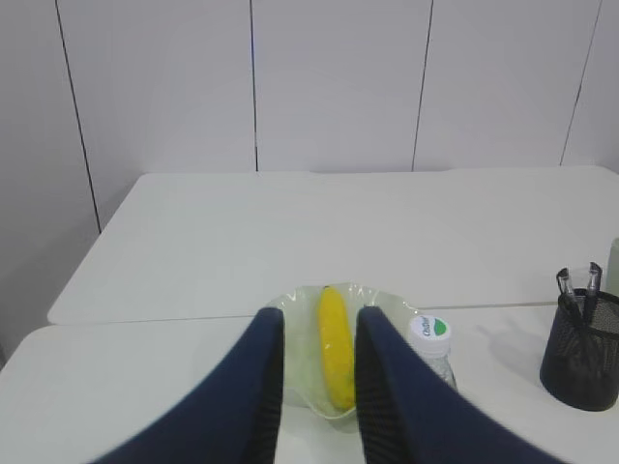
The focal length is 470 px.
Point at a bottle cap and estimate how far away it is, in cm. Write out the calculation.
Pixel: (428, 335)
Edges: (407, 334), (449, 338)
Apparent span = √((449 - 407)² + (338 - 334)²) = 42 px
Real span ≈ 3.0 cm
Depth = focal length · real span / apparent span = 470 · 3.0 / 42 = 33.6 cm
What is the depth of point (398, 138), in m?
1.194
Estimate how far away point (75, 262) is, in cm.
126.5
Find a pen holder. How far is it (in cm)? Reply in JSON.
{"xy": [578, 372], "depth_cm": 50.6}
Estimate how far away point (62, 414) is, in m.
0.502
